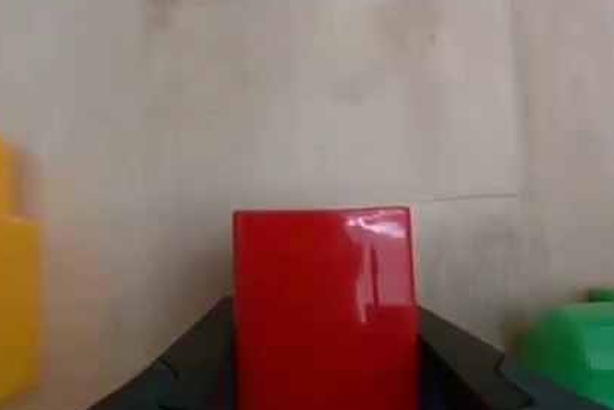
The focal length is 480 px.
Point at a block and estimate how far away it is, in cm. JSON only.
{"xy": [327, 352], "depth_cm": 8.1}
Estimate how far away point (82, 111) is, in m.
0.120
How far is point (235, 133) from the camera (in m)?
0.121
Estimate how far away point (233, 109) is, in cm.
12.1
